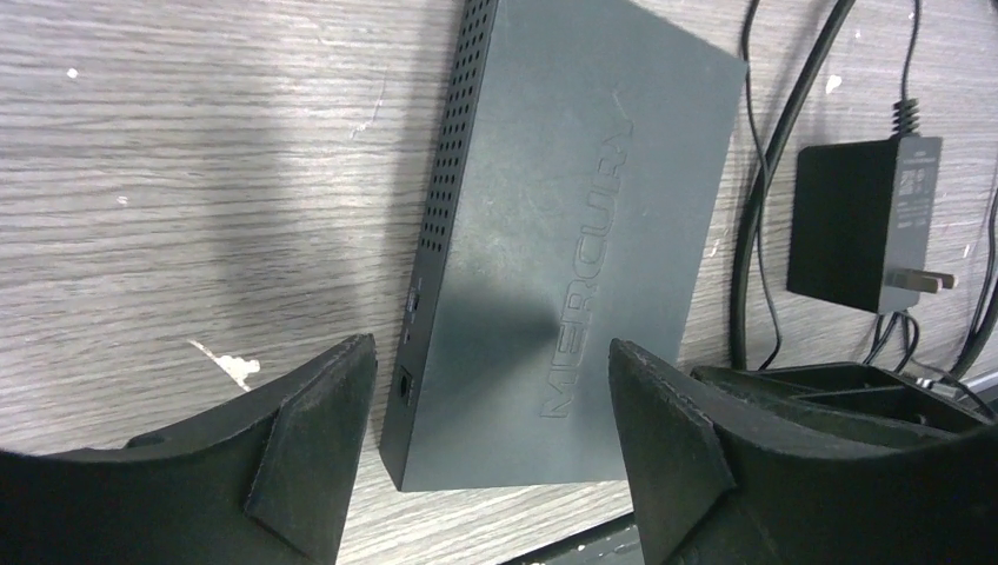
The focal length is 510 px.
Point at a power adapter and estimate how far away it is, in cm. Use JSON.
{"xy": [864, 194], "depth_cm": 21.3}
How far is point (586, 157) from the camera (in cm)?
15.5
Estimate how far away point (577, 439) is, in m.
0.175
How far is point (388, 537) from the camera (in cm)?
17.7
